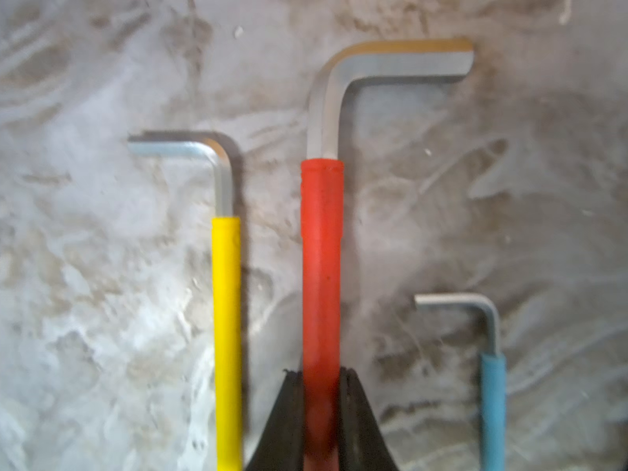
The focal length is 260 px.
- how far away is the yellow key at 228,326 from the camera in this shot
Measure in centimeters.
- 9 cm, roughly.
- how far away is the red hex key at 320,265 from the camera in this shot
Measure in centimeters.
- 8 cm, roughly.
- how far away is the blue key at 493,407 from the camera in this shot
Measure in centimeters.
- 9 cm, roughly.
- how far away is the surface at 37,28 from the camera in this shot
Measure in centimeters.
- 10 cm, roughly.
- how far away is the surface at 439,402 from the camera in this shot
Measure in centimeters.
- 10 cm, roughly.
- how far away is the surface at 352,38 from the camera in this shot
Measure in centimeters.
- 9 cm, roughly.
